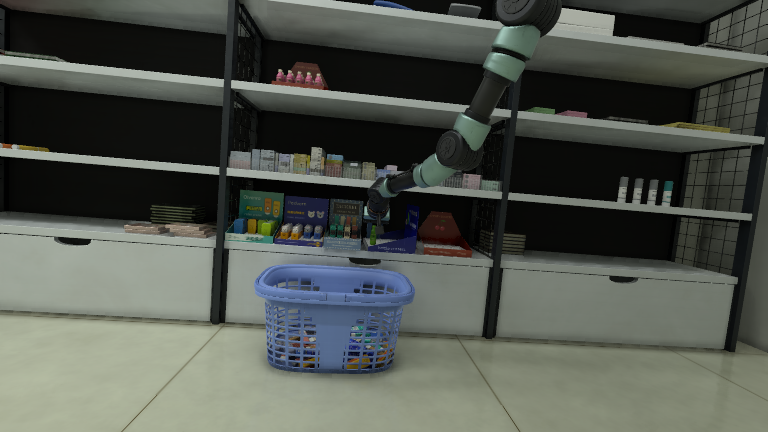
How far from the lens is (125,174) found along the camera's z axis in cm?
143.3

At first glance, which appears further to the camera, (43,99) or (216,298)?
(43,99)

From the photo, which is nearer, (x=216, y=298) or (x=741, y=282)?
(x=216, y=298)

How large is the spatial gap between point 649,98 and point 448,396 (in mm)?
1554

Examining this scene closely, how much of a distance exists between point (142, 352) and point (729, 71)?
87.03 inches

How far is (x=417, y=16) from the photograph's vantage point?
45.44 inches

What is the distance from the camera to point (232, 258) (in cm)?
118.7

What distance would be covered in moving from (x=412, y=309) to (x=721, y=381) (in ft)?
3.169

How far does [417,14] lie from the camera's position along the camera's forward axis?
1154mm

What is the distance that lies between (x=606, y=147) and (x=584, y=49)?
0.495 meters

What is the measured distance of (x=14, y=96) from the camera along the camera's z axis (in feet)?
4.527

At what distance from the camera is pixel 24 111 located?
1.387 meters

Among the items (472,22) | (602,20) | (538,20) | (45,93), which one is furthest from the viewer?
(45,93)

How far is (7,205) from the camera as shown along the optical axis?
140.6cm

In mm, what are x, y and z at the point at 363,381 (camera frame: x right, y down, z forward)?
(-53, 428, 920)

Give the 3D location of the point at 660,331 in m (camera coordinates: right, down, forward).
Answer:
(1.028, 0.429, 1.323)

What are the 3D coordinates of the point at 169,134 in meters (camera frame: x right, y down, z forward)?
(-0.863, -0.328, 1.433)

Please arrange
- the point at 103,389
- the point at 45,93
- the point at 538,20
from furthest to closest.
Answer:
the point at 45,93 → the point at 103,389 → the point at 538,20

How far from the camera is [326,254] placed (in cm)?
120.8

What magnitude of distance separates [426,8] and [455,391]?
141.7cm

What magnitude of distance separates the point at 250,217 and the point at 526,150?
1171mm

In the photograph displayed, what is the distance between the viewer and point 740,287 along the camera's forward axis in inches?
51.94

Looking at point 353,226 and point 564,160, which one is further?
point 564,160
